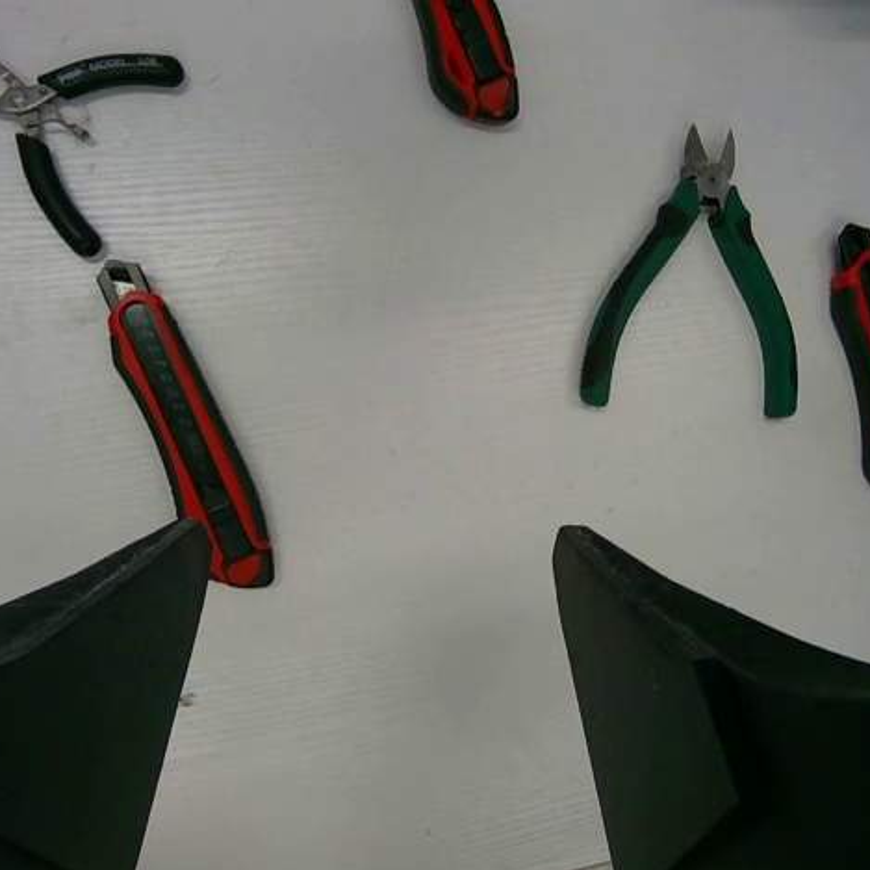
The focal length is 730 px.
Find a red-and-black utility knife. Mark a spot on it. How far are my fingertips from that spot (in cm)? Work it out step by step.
Where the fingertips would meet: at (381, 539), depth ≈ 14.9 cm
Red-and-black utility knife: at (216, 496), depth ≈ 32.6 cm
Forward = object depth - fingertip depth = 32.6 - 14.9 = 17.7 cm
Right of the fingertips ≈ -8.1 cm
Down from the fingertips ≈ 0.1 cm
Straight-line distance = sqrt(forward^2 + right^2 + down^2) = sqrt(17.7^2 + (-8.1)^2 + 0.1^2) = 19.5 cm
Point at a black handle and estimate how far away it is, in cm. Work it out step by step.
Location: (38, 162)
Edges: (18, 133), (90, 257)
Apparent span = sqrt((90 - 18)^2 + (257 - 133)^2) = 143 px
Physical span ≈ 6.0 cm
Distance from the camera = focal length * physical span / apparent span = 730 * 6.0 / 143 = 30.6 cm
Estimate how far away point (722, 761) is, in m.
0.072
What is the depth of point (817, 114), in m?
0.379
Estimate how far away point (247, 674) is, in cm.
35.1
